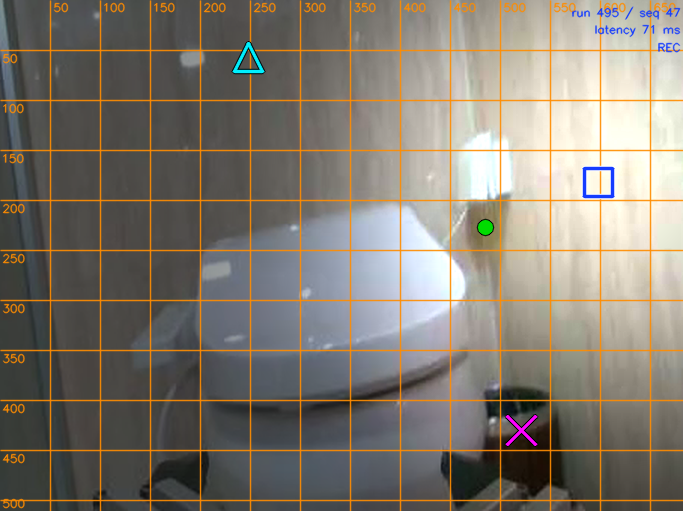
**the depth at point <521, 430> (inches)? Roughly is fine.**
37in

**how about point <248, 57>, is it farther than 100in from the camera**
No

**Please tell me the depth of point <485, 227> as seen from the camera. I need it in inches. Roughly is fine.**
49in

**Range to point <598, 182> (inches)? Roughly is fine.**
34in

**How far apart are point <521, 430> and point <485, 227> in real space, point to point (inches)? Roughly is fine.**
17in

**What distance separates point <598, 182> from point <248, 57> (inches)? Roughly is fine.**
31in

